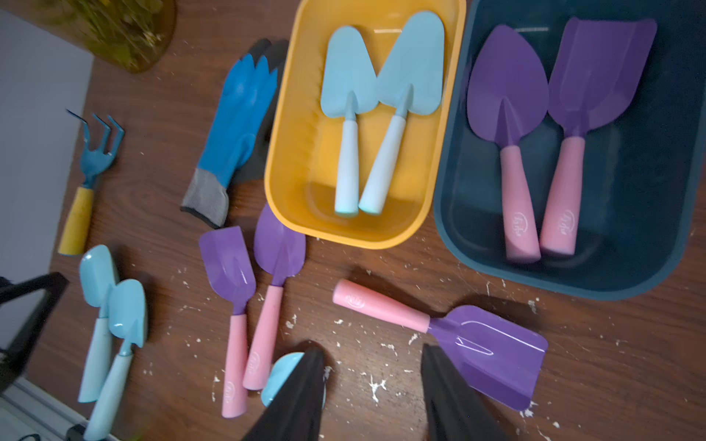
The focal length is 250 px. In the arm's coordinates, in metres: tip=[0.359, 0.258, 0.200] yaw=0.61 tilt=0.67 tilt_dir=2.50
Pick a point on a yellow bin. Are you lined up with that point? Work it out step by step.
Yellow bin: at (305, 144)
Spot straight below the gripper: (403, 301)
Error right in the picture ~ -0.108 m
Error up in the picture ~ 0.166 m
Picture right, in the arm's axes = (cos(yaw), sin(yaw)) = (cos(0.61), sin(0.61)) = (0.820, 0.573)
Picture up, in the arm's axes = (-sin(yaw), cos(yaw)) = (-0.573, 0.820)
Move = error right * picture right + error up * picture up = -0.108 * (0.820, 0.573) + 0.166 * (-0.573, 0.820) = (-0.184, 0.074) m
New position = tip + move = (0.359, 0.258) + (-0.184, 0.074) = (0.175, 0.332) m
Distance to move = sqrt((-0.184)**2 + 0.074**2) = 0.198 m
Lined up (within 0.02 m)? 0.198 >= 0.02, so no
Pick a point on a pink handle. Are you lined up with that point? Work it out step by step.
Pink handle: at (356, 297)
Spot straight below the gripper: (403, 301)
Error right in the picture ~ -0.046 m
Error up in the picture ~ 0.004 m
Picture right, in the arm's axes = (cos(yaw), sin(yaw)) = (cos(0.61), sin(0.61)) = (0.820, 0.573)
Picture up, in the arm's axes = (-sin(yaw), cos(yaw)) = (-0.573, 0.820)
Move = error right * picture right + error up * picture up = -0.046 * (0.820, 0.573) + 0.004 * (-0.573, 0.820) = (-0.040, -0.023) m
New position = tip + move = (0.359, 0.258) + (-0.040, -0.023) = (0.319, 0.235) m
Distance to move = sqrt((-0.040)**2 + (-0.023)**2) = 0.046 m
Lined up (within 0.02 m)? 0.046 >= 0.02, so no
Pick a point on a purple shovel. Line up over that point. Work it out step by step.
Purple shovel: at (508, 92)
Spot straight below the gripper: (403, 301)
Error right in the picture ~ 0.107 m
Error up in the picture ~ 0.190 m
Picture right, in the arm's axes = (cos(yaw), sin(yaw)) = (cos(0.61), sin(0.61)) = (0.820, 0.573)
Picture up, in the arm's axes = (-sin(yaw), cos(yaw)) = (-0.573, 0.820)
Move = error right * picture right + error up * picture up = 0.107 * (0.820, 0.573) + 0.190 * (-0.573, 0.820) = (-0.021, 0.217) m
New position = tip + move = (0.359, 0.258) + (-0.021, 0.217) = (0.338, 0.475) m
Distance to move = sqrt((-0.021)**2 + 0.217**2) = 0.218 m
Lined up before moving (within 0.02 m)? 0.218 >= 0.02, so no
